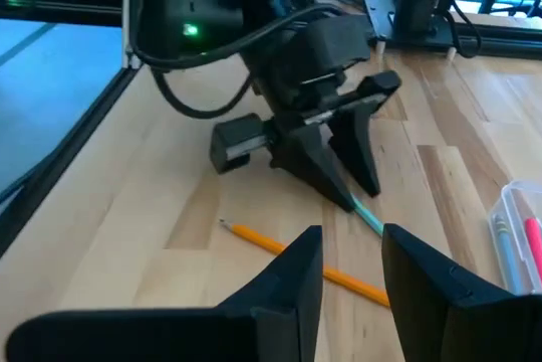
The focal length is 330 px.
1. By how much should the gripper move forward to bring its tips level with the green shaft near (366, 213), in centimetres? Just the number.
14.6
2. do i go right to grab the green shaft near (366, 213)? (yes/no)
yes
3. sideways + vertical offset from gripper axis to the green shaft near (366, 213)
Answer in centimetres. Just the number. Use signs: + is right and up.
2.9, -6.2
